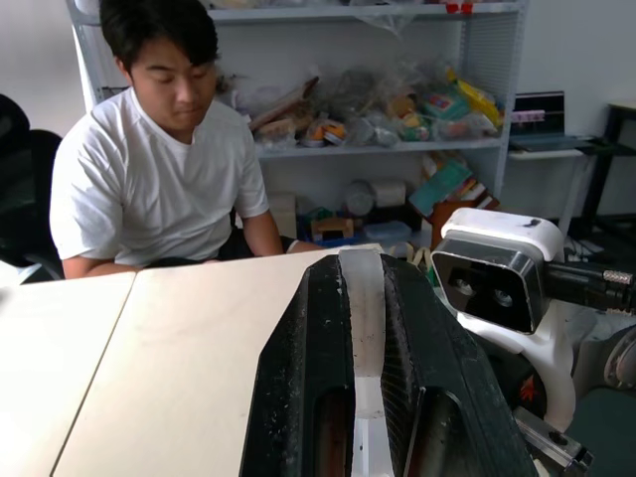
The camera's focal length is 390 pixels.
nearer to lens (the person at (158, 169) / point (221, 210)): The person at (158, 169)
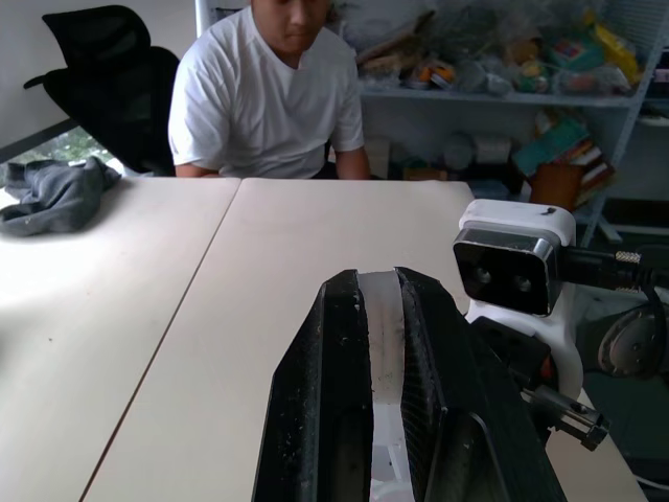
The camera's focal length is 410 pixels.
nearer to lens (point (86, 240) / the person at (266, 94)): Point (86, 240)
